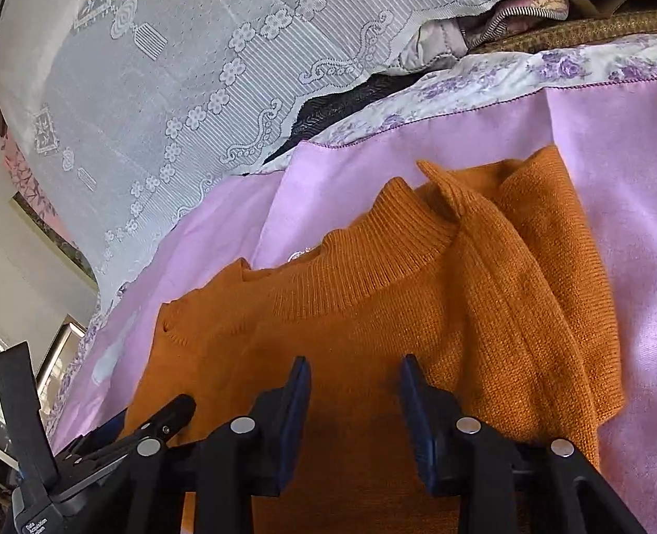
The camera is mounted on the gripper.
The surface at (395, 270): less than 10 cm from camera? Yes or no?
No
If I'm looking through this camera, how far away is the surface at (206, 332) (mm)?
About 230 mm
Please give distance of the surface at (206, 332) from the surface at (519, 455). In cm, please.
About 22.1 cm
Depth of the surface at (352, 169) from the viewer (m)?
About 0.276 m
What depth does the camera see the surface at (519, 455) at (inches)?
About 2.4 in
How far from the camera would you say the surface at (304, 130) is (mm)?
About 497 mm
